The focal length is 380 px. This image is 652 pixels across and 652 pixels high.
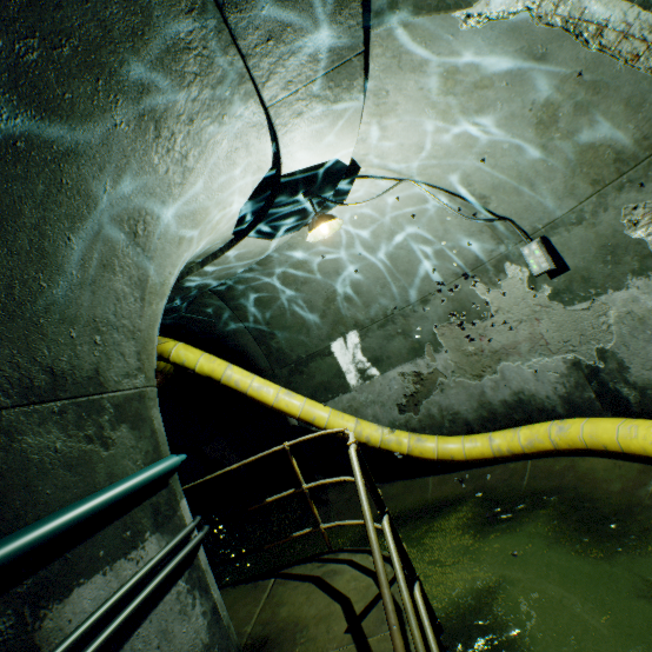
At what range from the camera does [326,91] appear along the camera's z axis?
3.01 m

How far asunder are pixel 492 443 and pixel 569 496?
4.15 feet

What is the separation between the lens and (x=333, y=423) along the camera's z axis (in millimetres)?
6365

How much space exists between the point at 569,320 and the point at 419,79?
131 inches

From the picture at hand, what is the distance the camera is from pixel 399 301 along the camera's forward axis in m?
6.59

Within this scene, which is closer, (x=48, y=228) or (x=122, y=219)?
(x=48, y=228)

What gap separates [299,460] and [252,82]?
10267mm

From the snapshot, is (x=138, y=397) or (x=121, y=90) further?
(x=138, y=397)

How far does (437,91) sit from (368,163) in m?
1.14

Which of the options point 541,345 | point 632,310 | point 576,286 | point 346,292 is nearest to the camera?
point 632,310

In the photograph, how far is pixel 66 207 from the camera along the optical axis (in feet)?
6.77

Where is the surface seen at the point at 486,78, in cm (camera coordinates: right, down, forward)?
(134, -207, 328)

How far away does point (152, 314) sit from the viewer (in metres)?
3.02

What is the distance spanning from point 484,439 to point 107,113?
606 cm

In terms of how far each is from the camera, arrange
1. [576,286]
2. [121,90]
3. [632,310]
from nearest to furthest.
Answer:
[121,90] → [632,310] → [576,286]

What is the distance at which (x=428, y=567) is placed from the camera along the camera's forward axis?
472 cm

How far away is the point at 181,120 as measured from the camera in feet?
8.34

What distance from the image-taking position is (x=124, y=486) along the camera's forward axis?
7.09 ft

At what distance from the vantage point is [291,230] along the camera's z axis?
5.20 meters

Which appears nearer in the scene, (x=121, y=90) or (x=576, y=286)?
(x=121, y=90)

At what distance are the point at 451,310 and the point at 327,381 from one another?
2693 mm

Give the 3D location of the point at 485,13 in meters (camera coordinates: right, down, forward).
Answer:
(1.10, -2.15, 2.72)

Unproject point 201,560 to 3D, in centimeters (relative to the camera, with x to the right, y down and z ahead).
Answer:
(-93, 176, 272)
